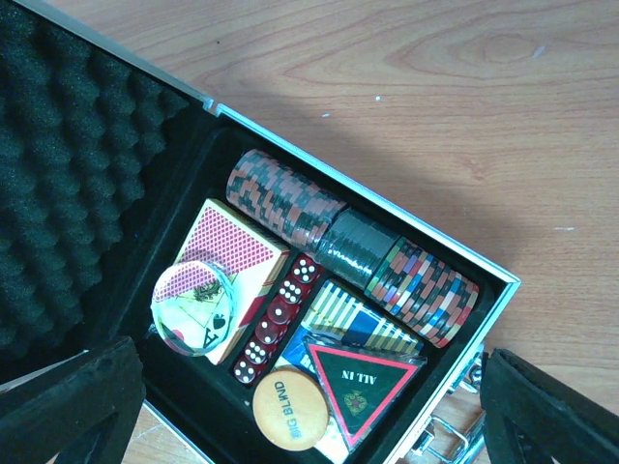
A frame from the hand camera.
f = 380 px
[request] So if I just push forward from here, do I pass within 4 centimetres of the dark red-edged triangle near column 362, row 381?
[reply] no
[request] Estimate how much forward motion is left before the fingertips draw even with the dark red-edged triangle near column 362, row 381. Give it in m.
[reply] About 0.075 metres, forward only.
